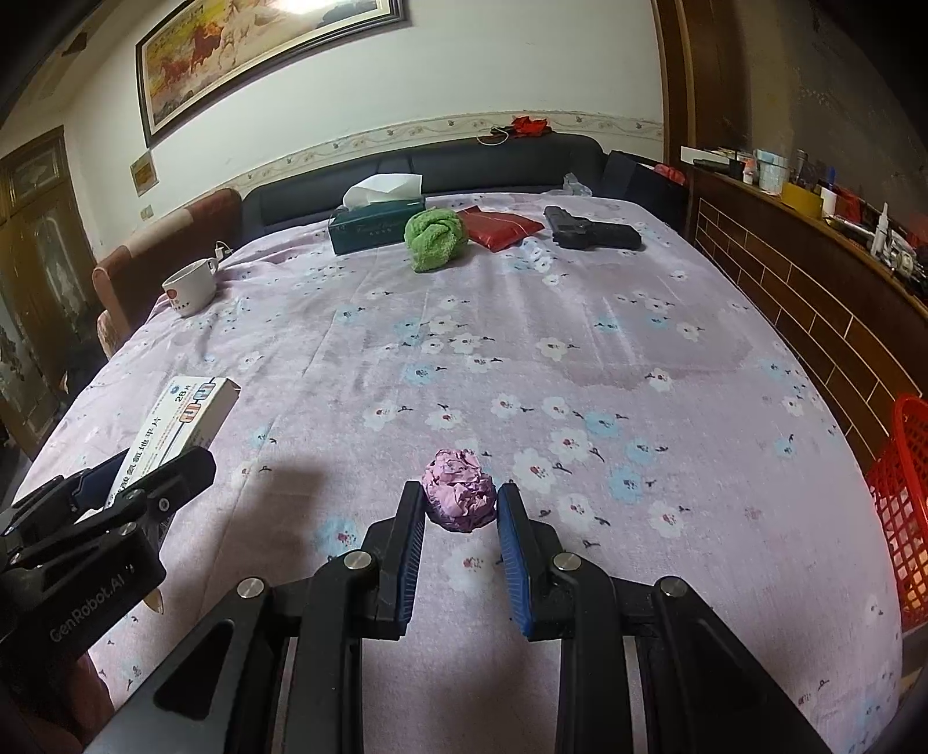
Trimming a strip off just one side edge, which side, right or left, would you crop to cut out the crumpled pink paper ball @ <459, 490> but keep the white cup?
A) left
B) right
B
To centre the white cup by trimming the frame, which side should I trim, left or right?
A) right
B) left
A
Which of the red packet @ <499, 228> or the crumpled pink paper ball @ <459, 490> could the wrist camera touch with a longer straight move?
A) the crumpled pink paper ball
B) the red packet
B
If you slide a card upward over the picture from the bottom, which of the white cup or the crumpled pink paper ball @ <459, 490> disappears later?
A) the white cup
B) the crumpled pink paper ball
A
If you rotated this photo by 180 degrees, would the crumpled pink paper ball @ <459, 490> be the higher of the two, compared with the white cup?
A) no
B) yes
B
